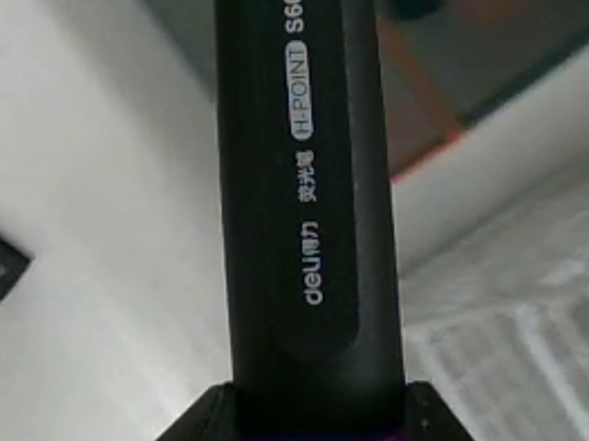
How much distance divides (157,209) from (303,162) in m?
0.263

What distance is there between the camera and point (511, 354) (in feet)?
0.687

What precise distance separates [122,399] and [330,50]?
0.873 feet

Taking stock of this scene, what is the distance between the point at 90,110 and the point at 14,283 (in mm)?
83

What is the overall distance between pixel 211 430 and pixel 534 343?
0.104m

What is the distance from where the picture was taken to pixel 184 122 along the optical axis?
1.320ft

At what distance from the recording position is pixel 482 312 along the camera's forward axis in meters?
0.216

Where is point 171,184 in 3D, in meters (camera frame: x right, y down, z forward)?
(-0.053, -0.015, 0.395)

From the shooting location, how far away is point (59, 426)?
36.0cm

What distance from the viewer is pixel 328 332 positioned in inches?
5.25

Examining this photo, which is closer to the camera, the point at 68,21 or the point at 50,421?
the point at 50,421

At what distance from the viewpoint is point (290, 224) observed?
13.5 centimetres

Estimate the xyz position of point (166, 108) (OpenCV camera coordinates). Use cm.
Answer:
(-5.6, -4.9, 40.2)

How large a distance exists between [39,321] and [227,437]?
0.872 ft

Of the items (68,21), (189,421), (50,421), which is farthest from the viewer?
(68,21)

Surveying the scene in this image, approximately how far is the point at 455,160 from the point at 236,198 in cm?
31.0

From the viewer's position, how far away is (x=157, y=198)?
0.391 metres

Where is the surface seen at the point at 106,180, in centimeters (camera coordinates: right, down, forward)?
(-8.0, -1.7, 38.8)

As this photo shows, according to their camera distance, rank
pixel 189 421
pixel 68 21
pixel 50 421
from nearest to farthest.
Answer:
pixel 189 421 → pixel 50 421 → pixel 68 21

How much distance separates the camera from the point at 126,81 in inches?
15.72

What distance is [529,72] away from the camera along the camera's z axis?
220 mm

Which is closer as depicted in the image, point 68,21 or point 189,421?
point 189,421
